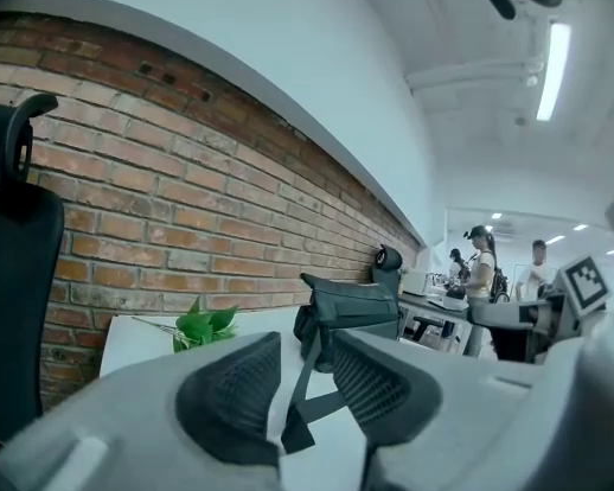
Q: What's the camera's distance to the spot at (158, 314)?
[A] 38.3cm [B] 68.5cm [C] 21.4cm
A: [A] 38.3cm
Q: What's the camera's distance to the spot at (387, 161)?
[A] 93.1cm [B] 176.0cm [C] 332.8cm [D] 49.2cm
A: [A] 93.1cm
Q: What's the camera's distance to the spot at (191, 273)?
[A] 44.4cm [B] 90.1cm
A: [A] 44.4cm
Q: What's the camera's distance to the spot at (445, 144)?
[A] 226.4cm [B] 98.1cm [C] 64.5cm [D] 149.0cm
A: [A] 226.4cm
Q: What's the camera's distance to the spot at (300, 224)?
[A] 227.2cm [B] 71.5cm [C] 127.5cm [D] 405.0cm
A: [B] 71.5cm
